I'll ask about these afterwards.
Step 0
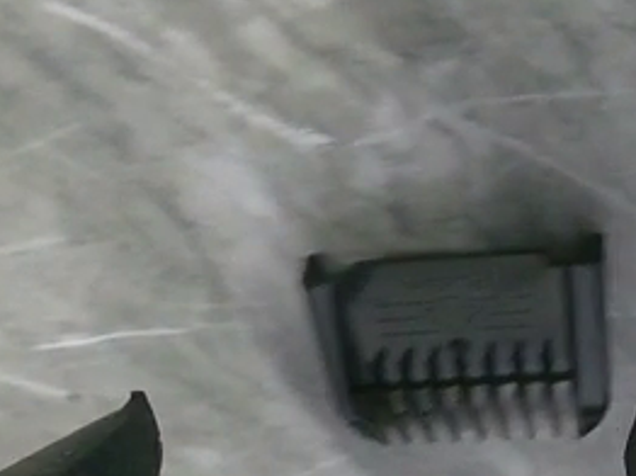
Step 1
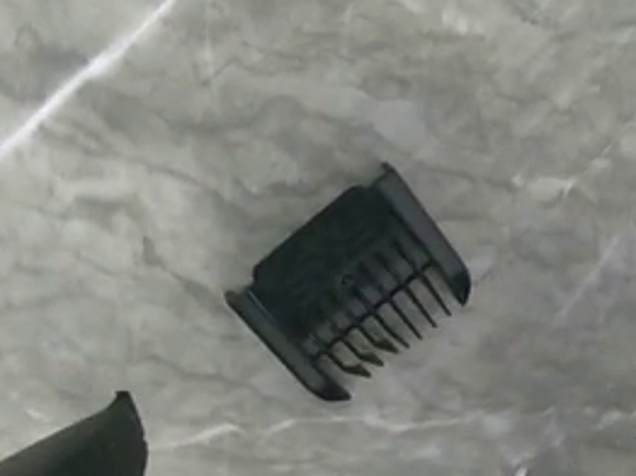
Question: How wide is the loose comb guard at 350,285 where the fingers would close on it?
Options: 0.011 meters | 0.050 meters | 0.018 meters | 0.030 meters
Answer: 0.050 meters

